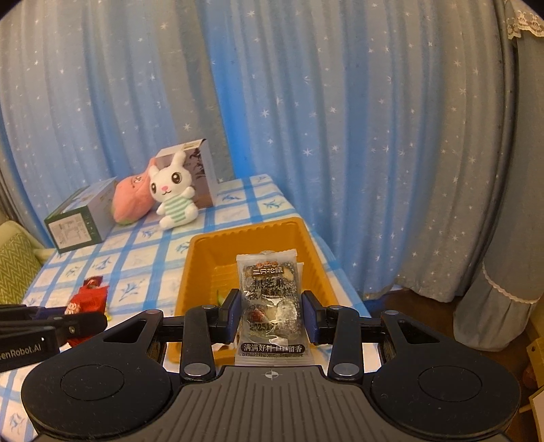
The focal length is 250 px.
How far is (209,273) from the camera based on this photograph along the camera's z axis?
477 millimetres

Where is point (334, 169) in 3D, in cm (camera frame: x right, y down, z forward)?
(22.1, -23.0, 85.0)

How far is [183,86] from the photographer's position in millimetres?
691

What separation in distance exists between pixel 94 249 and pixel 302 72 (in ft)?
2.797

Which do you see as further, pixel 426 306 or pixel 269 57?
pixel 426 306

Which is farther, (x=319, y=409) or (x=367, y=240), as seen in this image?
(x=367, y=240)

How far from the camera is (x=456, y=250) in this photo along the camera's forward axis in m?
0.986

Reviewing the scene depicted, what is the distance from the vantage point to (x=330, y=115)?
0.748 m

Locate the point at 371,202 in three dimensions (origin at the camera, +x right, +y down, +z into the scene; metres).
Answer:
(0.405, -0.132, 0.971)

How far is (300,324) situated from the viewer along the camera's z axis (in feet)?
0.425

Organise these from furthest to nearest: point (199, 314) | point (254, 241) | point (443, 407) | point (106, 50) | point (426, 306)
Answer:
point (426, 306)
point (106, 50)
point (254, 241)
point (199, 314)
point (443, 407)

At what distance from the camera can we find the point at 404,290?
4.250 feet

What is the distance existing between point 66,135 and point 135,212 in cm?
64.3

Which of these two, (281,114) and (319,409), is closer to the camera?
(319,409)

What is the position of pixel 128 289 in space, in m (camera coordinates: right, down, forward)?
(-0.303, 0.115, 0.473)

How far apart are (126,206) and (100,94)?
0.578 m

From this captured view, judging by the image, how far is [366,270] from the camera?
1.172 metres

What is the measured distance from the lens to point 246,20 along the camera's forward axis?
61.3 cm

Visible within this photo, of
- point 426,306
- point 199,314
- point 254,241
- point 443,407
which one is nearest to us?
point 443,407

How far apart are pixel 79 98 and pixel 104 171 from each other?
355 millimetres

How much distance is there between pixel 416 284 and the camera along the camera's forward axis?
1.222m

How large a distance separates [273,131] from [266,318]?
0.807 m
